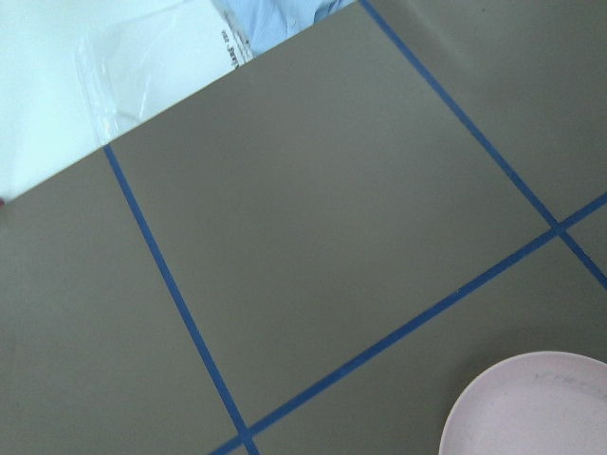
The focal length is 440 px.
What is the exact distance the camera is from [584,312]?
45.5 cm

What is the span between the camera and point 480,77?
578mm

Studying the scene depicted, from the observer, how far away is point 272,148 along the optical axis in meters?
0.57

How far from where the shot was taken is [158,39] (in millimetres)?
638

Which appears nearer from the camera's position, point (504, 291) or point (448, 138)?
point (504, 291)

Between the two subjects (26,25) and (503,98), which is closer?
(503,98)

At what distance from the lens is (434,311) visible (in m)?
0.47

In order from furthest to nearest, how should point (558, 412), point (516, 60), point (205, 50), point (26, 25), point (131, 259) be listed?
1. point (26, 25)
2. point (205, 50)
3. point (516, 60)
4. point (131, 259)
5. point (558, 412)

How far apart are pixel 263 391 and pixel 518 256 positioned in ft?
1.02

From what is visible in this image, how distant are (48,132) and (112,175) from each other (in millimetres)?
123

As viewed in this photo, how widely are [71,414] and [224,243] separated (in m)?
0.25

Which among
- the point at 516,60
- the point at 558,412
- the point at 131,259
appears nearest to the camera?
the point at 558,412

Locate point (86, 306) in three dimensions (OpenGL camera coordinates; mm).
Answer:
(-259, -91, -526)

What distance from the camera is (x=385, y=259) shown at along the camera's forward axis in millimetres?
502

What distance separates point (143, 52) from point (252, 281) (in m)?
0.38

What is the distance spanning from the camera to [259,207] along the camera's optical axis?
1.782ft

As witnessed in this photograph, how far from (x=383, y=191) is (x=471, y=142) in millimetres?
127

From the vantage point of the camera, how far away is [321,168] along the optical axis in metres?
0.55

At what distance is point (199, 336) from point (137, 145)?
278mm

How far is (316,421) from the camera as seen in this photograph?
448mm

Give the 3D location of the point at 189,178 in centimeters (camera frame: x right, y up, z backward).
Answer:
(-14.8, 6.6, -56.8)

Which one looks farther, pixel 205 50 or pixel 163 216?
pixel 205 50

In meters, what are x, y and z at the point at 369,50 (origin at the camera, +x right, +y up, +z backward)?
(0.091, 0.250, -0.614)
